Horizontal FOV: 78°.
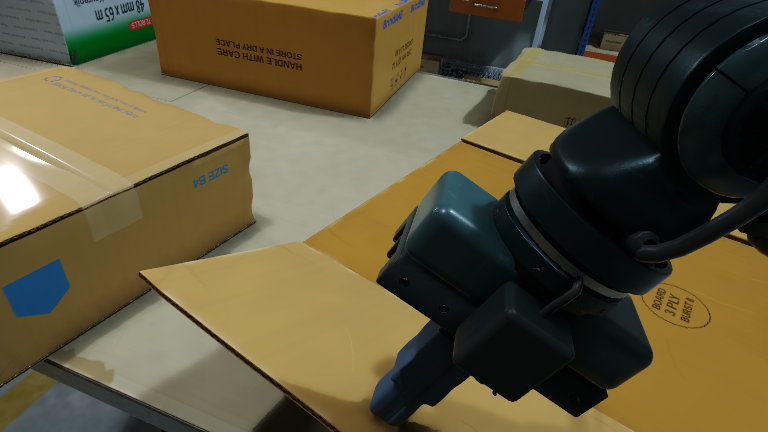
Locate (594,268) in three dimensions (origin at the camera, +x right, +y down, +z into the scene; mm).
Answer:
(73, 18, 165)

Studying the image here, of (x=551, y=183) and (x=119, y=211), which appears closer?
(x=551, y=183)

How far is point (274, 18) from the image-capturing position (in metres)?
1.09

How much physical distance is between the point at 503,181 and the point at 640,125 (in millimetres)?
472

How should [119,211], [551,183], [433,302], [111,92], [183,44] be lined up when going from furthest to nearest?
[183,44], [111,92], [119,211], [433,302], [551,183]

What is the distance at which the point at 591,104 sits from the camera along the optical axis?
3.454 feet

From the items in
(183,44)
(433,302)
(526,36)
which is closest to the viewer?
(433,302)

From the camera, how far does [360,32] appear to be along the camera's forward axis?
3.422ft

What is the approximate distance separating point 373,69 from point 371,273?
73.6 cm

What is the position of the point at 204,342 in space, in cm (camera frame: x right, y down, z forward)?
(-21.3, 15.0, 55.9)

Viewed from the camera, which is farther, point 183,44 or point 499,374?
point 183,44

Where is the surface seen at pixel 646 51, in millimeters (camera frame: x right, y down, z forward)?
(89, -56, 161)

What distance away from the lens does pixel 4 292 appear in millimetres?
458

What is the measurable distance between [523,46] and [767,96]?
3807 mm

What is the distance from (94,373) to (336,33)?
0.83m

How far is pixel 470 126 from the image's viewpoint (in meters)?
1.16

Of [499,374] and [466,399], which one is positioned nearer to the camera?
[499,374]

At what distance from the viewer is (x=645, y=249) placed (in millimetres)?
157

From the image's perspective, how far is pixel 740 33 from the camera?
0.425 ft

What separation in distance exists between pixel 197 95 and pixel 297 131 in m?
0.32

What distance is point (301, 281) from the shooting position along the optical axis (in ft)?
1.30

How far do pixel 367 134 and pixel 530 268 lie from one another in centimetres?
92.4

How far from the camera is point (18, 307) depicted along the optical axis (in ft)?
1.56
